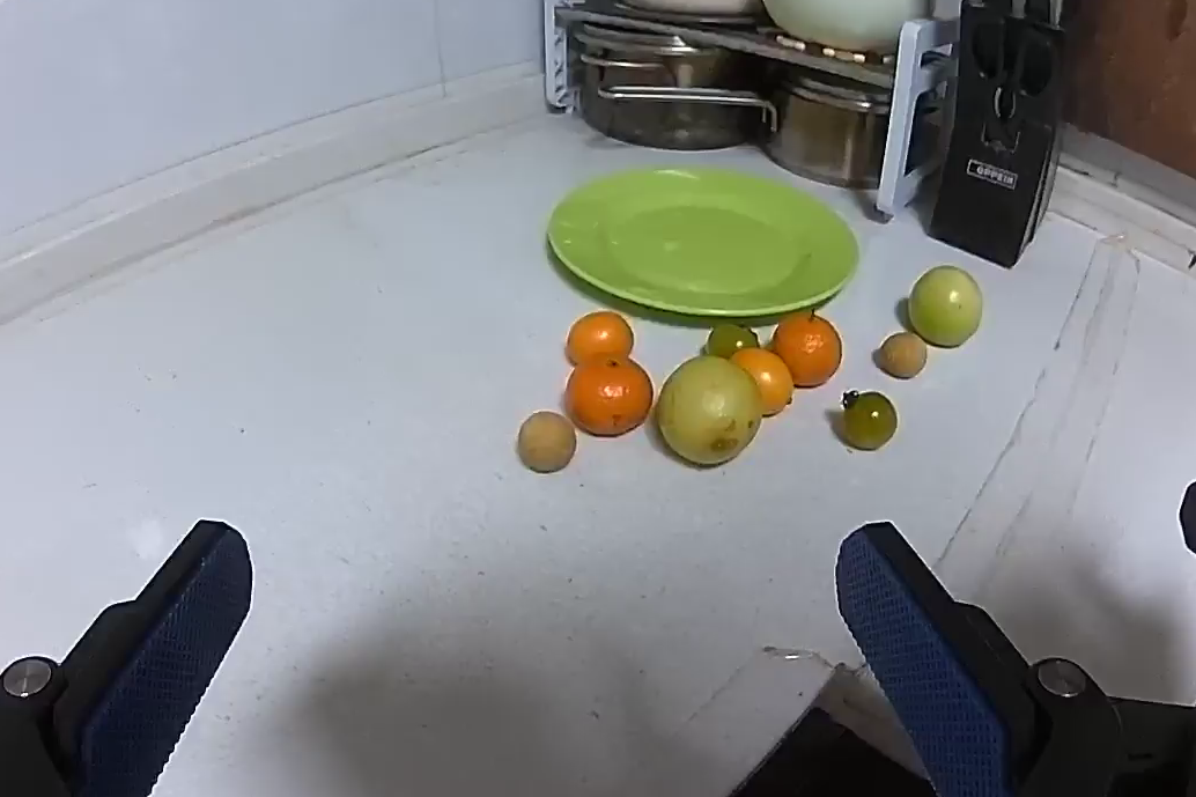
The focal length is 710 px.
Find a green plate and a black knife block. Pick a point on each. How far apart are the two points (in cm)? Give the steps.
Green plate: at (689, 242), depth ≈ 50.2 cm
Black knife block: at (1011, 64), depth ≈ 39.9 cm
Gap in the image plane ≈ 25.7 cm
Depth gap = 50.2 - 39.9 = 10.3 cm
Distance = sqrt(gap in the image plane^2 + depth gap^2) = sqrt(25.7^2 + 10.3^2) = 27.7 cm
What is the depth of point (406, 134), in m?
0.663
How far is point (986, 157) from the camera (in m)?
0.459
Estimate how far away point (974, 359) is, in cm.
38.3
